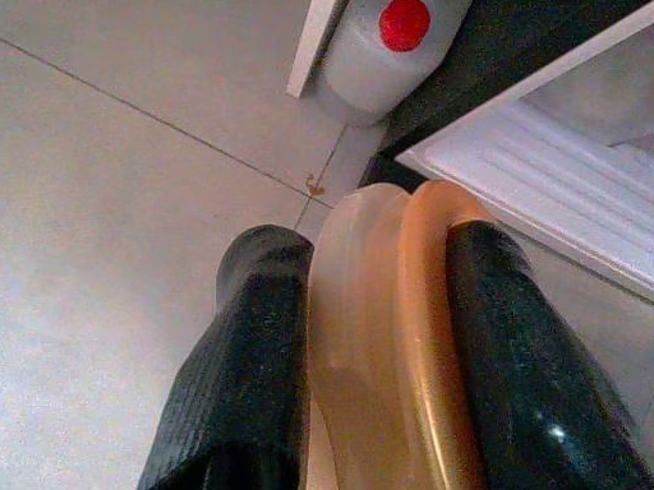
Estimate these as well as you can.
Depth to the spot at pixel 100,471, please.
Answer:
The spot at pixel 100,471 sits about 0.611 m away.
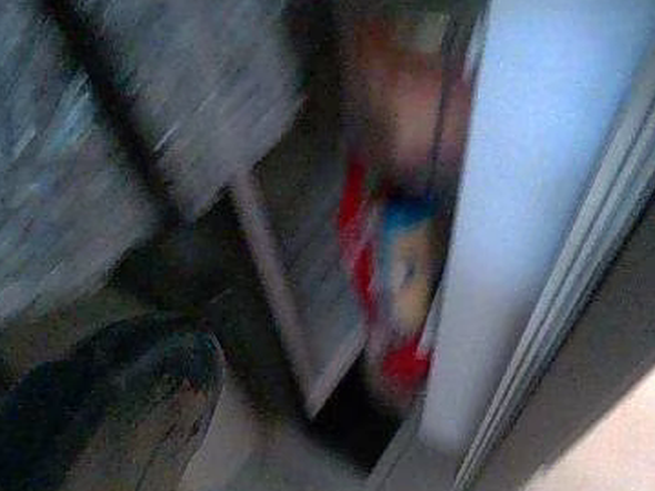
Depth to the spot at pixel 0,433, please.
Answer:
The spot at pixel 0,433 sits about 0.070 m away.
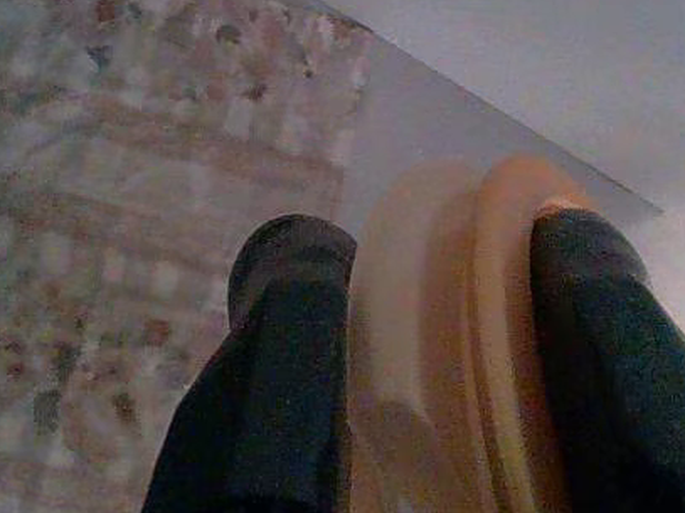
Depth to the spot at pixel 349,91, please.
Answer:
The spot at pixel 349,91 sits about 0.641 m away.
